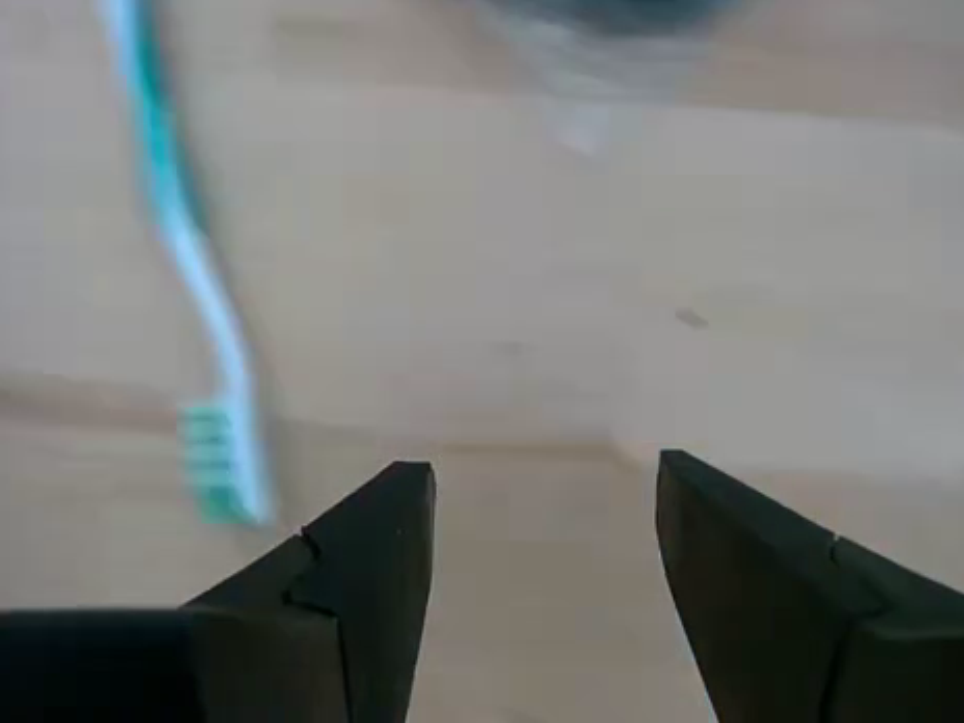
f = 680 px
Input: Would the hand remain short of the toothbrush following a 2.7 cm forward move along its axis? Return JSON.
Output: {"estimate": true}
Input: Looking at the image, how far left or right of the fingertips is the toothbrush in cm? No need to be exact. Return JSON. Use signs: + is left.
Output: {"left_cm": 8}
